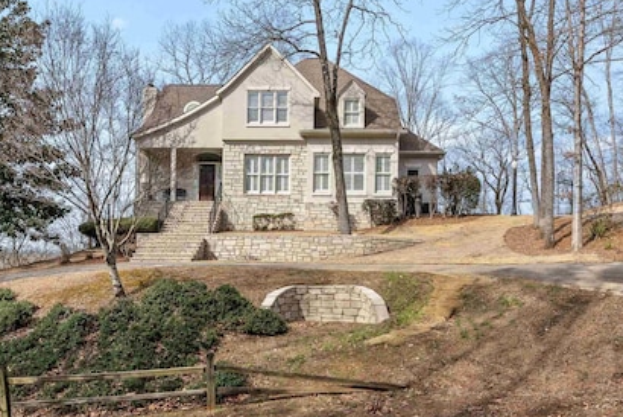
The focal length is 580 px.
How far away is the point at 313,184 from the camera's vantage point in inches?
956

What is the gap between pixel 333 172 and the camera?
79.2ft

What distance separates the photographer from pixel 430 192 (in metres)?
24.2

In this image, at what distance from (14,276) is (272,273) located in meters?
8.25

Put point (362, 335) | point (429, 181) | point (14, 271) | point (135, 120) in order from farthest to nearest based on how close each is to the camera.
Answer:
1. point (429, 181)
2. point (14, 271)
3. point (135, 120)
4. point (362, 335)

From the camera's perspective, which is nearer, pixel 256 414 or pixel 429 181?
pixel 256 414

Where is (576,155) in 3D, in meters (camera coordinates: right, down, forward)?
(6.57, -1.30, 14.53)

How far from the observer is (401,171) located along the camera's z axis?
26.3m

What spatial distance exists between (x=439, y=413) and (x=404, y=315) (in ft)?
15.0

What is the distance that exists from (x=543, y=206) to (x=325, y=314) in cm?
973

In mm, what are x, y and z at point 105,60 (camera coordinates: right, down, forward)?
(-4240, -3051, 11902)

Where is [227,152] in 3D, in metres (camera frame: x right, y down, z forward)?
(-3.52, -2.31, 24.22)

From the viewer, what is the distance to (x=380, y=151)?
24.4 metres

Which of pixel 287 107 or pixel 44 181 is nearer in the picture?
pixel 44 181

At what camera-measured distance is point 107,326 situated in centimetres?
1069

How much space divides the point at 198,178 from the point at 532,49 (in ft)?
49.4

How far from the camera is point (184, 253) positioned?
18990 mm

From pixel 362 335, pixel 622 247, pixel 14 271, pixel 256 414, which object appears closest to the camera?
pixel 256 414

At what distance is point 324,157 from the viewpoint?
960 inches

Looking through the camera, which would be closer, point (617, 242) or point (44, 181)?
point (44, 181)

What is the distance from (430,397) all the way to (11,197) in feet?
59.4

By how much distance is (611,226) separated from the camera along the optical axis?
1655cm

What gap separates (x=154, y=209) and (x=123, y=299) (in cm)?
1098
